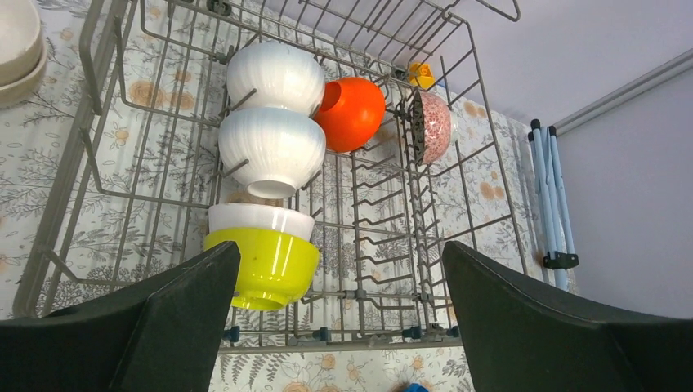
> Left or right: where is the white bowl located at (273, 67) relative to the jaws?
Left.
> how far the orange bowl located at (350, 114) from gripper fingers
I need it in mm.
About 335 mm.
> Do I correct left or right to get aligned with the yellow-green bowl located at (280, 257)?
Left.
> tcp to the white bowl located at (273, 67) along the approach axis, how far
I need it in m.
About 0.27 m.
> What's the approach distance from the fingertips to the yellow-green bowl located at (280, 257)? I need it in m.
About 0.08 m.
